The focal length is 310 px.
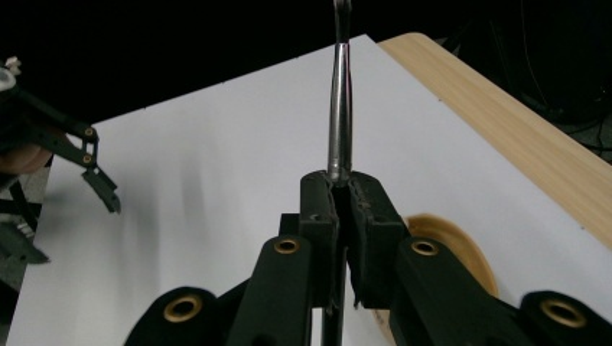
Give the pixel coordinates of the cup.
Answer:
(453,250)

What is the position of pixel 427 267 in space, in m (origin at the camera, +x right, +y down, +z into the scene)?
(0.025, 0.019, 0.063)

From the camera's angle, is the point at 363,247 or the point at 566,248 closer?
the point at 363,247

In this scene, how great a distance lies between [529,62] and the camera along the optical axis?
1.160 meters

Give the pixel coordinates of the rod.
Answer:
(339,108)

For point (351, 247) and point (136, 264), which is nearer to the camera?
point (351, 247)

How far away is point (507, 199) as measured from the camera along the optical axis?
0.959 feet

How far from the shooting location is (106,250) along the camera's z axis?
1.074ft

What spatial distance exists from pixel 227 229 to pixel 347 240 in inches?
9.74

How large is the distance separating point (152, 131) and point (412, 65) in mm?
397

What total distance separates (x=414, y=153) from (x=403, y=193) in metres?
0.057

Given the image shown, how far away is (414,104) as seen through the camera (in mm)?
395

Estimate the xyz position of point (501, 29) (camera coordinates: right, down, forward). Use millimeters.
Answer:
(738, -541, 1173)

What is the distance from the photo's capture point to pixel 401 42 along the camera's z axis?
527 mm

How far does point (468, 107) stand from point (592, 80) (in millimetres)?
1001

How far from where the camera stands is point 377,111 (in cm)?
39.6

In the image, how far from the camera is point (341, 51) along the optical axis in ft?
0.356

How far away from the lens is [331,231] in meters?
0.077

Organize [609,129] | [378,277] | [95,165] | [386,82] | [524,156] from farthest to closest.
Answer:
[609,129], [386,82], [524,156], [95,165], [378,277]
